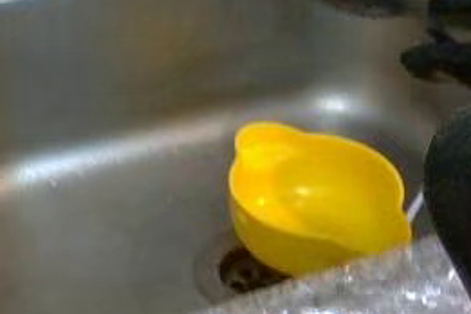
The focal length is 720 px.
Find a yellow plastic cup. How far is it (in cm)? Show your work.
Location: (314, 197)
Edges: (230, 206), (403, 180)
Size in pixels = sqrt((403 - 230)**2 + (206 - 180)**2) = 175 px
Real size ~ 10.9 cm
Depth = focal length * real size / size in pixels = 720 * 10.9 / 175 = 44.8 cm
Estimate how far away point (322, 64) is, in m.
0.586
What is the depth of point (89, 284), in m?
0.448
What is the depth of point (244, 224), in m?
0.437
